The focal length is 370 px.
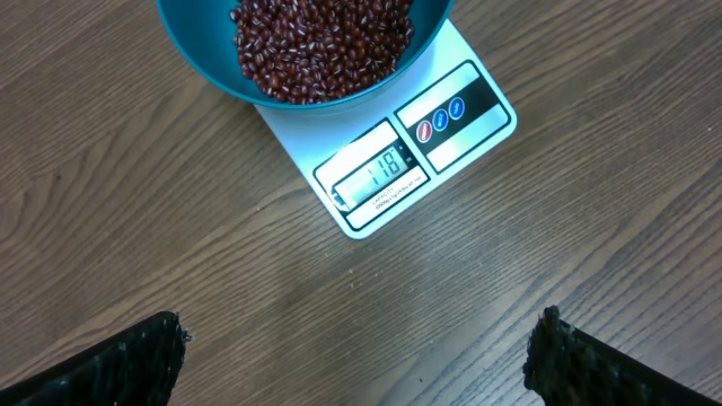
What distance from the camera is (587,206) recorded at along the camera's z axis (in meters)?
0.273

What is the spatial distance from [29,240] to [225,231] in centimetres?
16.8

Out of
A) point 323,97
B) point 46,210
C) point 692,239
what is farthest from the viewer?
point 46,210

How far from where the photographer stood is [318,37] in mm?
239

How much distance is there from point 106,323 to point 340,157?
23.2 cm

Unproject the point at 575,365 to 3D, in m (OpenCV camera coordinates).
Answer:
(0.045, 0.034, 0.077)

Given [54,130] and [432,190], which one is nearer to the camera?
[432,190]

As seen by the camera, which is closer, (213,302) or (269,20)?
(269,20)

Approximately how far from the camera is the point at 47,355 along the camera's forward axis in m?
0.294

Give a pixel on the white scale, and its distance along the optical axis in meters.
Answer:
(465, 68), 0.263 meters

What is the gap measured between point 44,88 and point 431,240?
1.144ft

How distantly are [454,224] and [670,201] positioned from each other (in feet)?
0.528

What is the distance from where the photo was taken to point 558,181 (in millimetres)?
276

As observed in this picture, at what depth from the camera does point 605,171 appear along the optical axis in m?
0.274

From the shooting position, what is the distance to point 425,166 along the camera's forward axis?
0.878 ft

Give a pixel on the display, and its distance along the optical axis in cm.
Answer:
(379, 170), 26.8 cm

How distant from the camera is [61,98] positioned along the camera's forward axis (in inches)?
12.10

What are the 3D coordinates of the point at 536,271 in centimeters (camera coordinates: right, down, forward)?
(13.0, 5.0, 27.3)

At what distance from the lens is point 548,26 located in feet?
0.928
